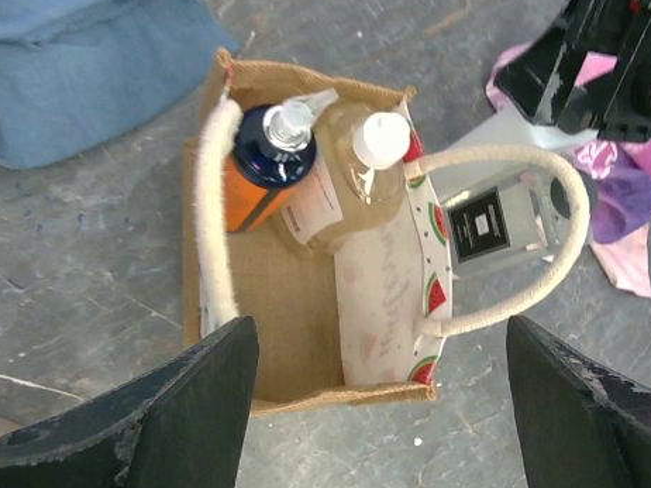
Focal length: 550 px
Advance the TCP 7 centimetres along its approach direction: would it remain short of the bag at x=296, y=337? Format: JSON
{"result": true}
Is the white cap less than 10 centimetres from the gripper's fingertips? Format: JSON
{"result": false}
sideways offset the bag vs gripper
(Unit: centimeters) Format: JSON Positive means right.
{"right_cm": -7.3}
